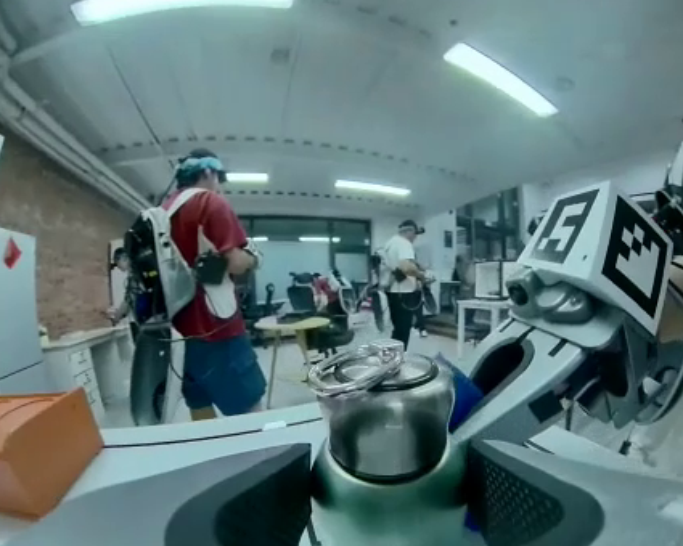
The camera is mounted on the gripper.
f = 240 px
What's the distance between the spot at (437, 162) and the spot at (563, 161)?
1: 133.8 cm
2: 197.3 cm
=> 2
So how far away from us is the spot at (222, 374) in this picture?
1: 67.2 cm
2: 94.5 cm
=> 2
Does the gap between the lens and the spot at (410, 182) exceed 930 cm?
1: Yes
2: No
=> 2
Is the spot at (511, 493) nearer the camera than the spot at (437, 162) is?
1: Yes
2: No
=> 1
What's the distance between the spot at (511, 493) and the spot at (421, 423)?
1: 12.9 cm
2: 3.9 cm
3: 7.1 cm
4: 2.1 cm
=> 2
